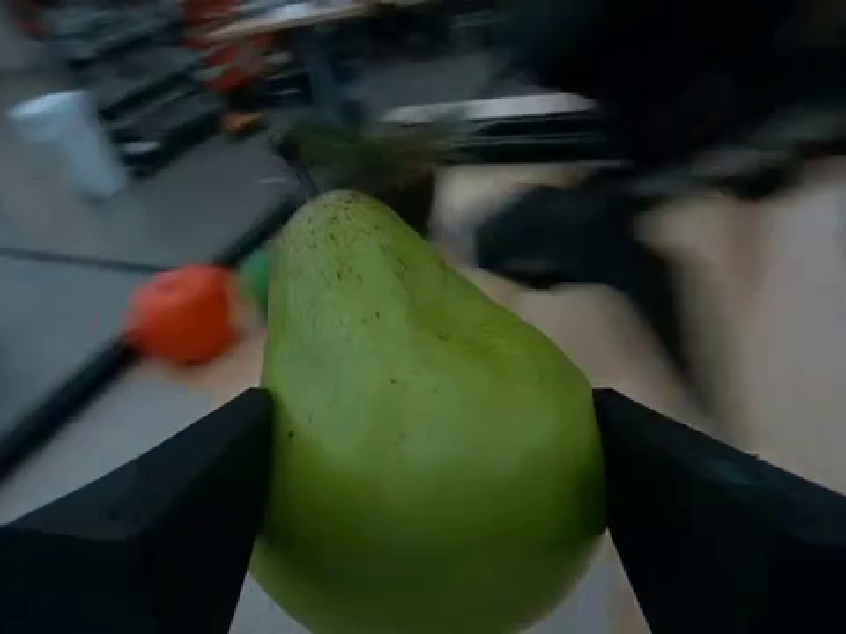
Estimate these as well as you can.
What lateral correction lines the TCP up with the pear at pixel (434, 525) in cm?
left by 0.3cm
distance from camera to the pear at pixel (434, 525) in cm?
~8.3cm
